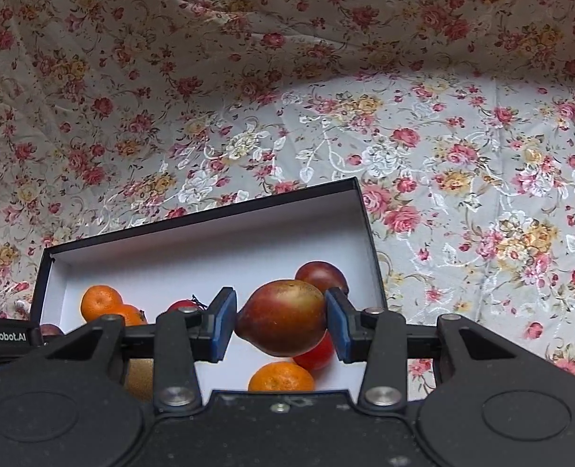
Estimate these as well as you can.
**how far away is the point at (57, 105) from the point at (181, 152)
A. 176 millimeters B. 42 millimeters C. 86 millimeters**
A

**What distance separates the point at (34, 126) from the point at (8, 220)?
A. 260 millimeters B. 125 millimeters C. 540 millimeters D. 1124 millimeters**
B

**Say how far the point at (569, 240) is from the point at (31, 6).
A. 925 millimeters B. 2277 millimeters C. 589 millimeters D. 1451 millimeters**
C

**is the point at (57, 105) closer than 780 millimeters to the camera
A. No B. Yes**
B

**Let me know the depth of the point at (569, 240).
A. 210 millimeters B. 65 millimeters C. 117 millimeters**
A

